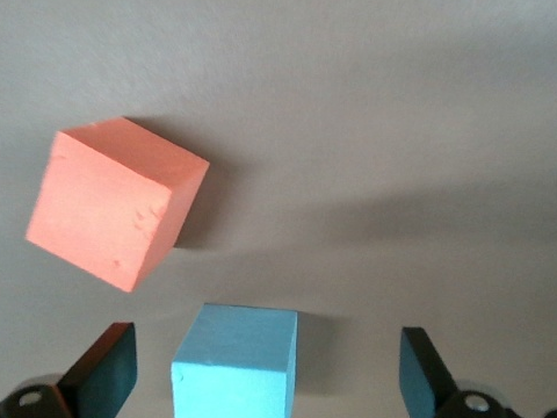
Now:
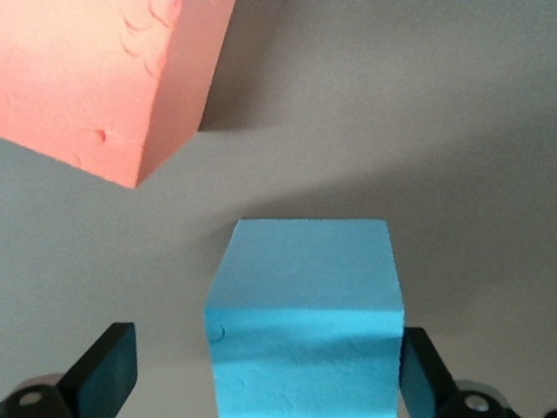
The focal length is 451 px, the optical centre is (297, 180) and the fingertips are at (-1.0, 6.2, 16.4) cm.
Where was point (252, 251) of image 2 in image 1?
[207, 327]
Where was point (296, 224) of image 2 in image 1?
[238, 311]
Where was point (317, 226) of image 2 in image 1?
[251, 313]
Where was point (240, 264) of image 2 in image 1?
[198, 335]
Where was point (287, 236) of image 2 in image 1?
[231, 318]
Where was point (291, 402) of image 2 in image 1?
out of view
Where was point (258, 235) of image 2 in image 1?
[213, 316]
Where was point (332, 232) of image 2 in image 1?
[260, 318]
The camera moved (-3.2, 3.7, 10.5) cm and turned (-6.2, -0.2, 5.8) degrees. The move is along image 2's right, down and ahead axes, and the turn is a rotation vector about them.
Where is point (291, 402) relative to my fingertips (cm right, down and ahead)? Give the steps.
Same point in image 1: out of view, so can't triangulate
Estimated depth ≈ 14.6 cm
Right of the camera = (x − centre x) × depth / focal length = (291 − 297) × 14.6 / 451 = -0.2 cm
Down from the camera = (y − centre y) × depth / focal length = (402 − 180) × 14.6 / 451 = 7.2 cm
From the fingertips = (right, down, depth) − fingertips = (-0.2, 7.2, 14.6) − (-1.0, 6.2, 16.4) = (0.8, 1.0, -1.8) cm
Is that point where the fingertips would close? yes
